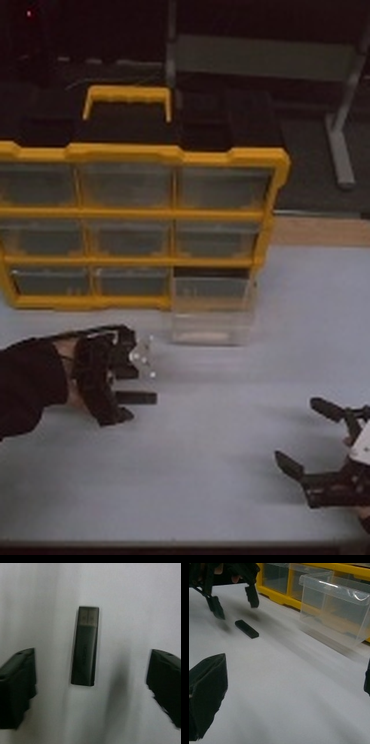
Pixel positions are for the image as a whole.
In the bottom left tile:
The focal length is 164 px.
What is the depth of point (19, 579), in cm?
13.8
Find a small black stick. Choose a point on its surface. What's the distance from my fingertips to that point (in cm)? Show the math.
Where the fingertips would meet: at (90, 664), depth ≈ 11.4 cm
Small black stick: at (85, 646), depth ≈ 12.6 cm
Ahead = object depth - fingertip depth = 12.6 - 11.4 = 1.2 cm
Right of the fingertips ≈ -0.3 cm
Down from the fingertips ≈ -1.3 cm
Distance = √(ahead² + right² + down²) = √(1.2² + (-0.3)² + (-1.3)²) = 1.8 cm
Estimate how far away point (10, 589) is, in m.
0.139
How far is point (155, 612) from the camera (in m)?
0.127
